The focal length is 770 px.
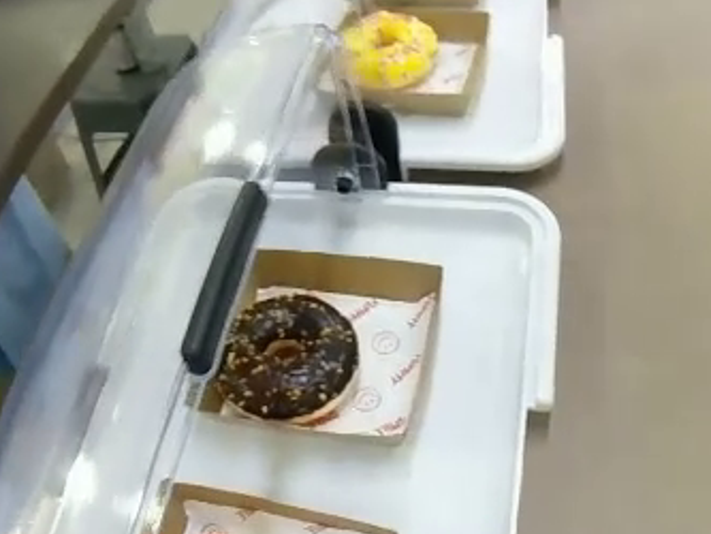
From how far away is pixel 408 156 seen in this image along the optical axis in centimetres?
61.7

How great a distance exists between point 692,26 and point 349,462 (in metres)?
0.671

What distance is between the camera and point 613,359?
510 mm

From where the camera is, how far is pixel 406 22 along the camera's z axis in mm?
736

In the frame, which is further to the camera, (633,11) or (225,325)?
(633,11)

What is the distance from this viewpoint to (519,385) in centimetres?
48.2

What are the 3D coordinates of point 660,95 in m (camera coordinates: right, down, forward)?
(0.303, -0.180, 0.729)

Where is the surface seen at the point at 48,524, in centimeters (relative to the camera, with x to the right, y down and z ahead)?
(-18.4, 14.8, 41.7)

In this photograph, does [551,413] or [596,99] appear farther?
[596,99]

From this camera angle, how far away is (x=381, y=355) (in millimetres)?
507

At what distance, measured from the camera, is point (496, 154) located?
0.614 metres

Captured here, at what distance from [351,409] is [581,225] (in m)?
0.251

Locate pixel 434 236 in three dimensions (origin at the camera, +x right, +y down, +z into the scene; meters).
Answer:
(0.058, -0.024, 0.574)

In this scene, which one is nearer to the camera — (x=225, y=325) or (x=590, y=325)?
(x=225, y=325)

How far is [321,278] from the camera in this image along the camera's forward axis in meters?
0.546

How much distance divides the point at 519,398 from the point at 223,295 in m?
0.241

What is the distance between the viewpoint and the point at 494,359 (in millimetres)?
500

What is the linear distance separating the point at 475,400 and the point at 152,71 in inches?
57.97

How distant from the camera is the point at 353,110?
54.9 cm

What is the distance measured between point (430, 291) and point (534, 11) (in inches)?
17.07

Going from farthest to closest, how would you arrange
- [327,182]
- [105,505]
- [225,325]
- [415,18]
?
1. [415,18]
2. [327,182]
3. [105,505]
4. [225,325]

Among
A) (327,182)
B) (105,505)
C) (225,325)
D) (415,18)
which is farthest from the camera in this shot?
(415,18)

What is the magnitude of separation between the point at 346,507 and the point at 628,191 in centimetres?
37.1
